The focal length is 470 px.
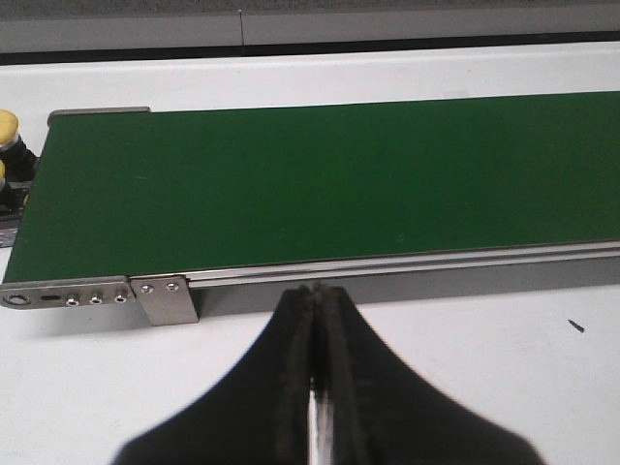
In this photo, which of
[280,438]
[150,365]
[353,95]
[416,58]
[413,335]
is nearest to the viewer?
[280,438]

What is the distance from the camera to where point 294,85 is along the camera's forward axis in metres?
0.515

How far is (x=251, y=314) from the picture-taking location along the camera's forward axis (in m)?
0.360

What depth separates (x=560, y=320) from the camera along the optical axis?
36.8 centimetres

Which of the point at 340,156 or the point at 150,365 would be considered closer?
the point at 150,365

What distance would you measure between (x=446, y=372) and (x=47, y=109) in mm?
439

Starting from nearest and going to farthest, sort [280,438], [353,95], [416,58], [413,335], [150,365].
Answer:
[280,438], [150,365], [413,335], [353,95], [416,58]

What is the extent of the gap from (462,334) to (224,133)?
0.239 m

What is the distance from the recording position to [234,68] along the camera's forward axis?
52.9 cm

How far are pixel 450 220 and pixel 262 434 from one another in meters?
0.291

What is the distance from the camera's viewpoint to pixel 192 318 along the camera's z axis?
347 millimetres

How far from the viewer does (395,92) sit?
0.514 meters

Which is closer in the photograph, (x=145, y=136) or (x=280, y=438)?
(x=280, y=438)

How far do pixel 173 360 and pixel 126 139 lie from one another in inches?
6.70

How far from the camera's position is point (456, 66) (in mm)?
543

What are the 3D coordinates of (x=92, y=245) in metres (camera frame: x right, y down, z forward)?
(-0.141, 0.022, 0.309)

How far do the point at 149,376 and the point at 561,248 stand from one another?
0.963 feet

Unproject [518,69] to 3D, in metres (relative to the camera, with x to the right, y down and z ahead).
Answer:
(0.237, -0.161, 0.545)

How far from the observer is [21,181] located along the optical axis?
395 millimetres

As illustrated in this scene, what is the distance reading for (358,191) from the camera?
13.59 inches

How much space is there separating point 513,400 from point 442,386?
0.049m

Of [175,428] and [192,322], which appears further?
[192,322]

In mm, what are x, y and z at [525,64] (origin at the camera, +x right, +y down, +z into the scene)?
(247, -169, 551)
